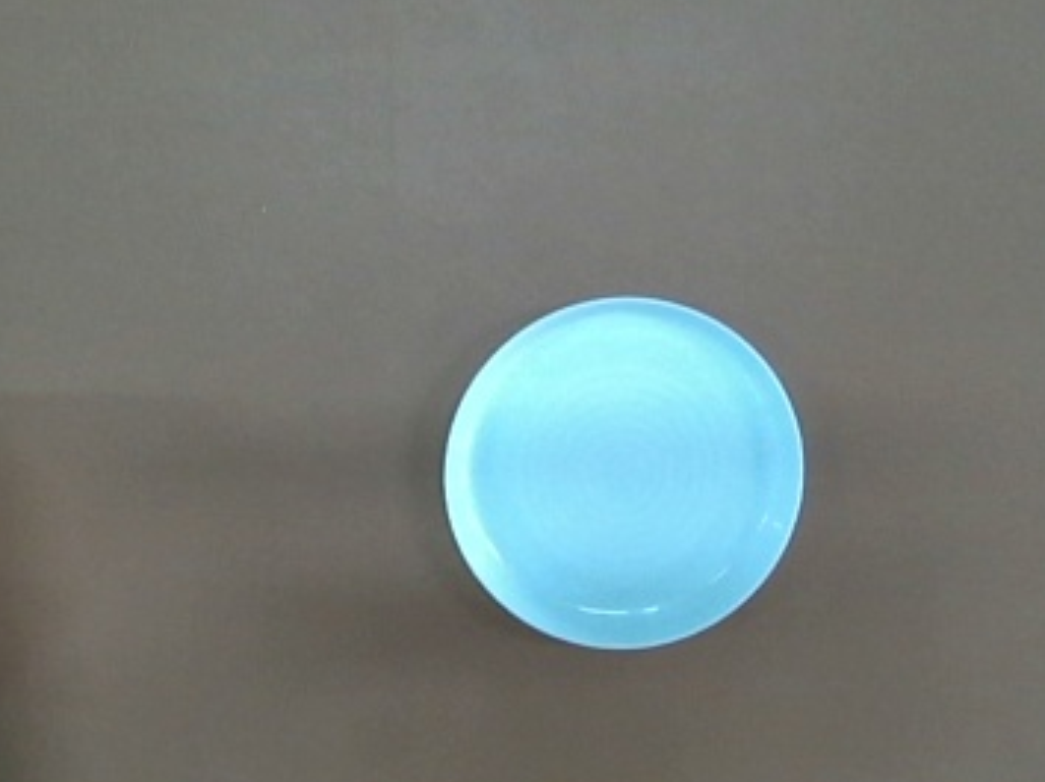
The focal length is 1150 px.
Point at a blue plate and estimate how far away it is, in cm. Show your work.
Position in the image: (621, 479)
Endpoints: (444, 473), (801, 473)
Span in pixels = 801 - 444 = 357 px
True span ≈ 18.3 cm
Depth = focal length · true span / span in pixels = 1150 · 18.3 / 357 = 58.9 cm
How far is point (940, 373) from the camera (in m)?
0.598
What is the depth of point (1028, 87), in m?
0.572
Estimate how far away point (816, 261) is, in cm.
58.6
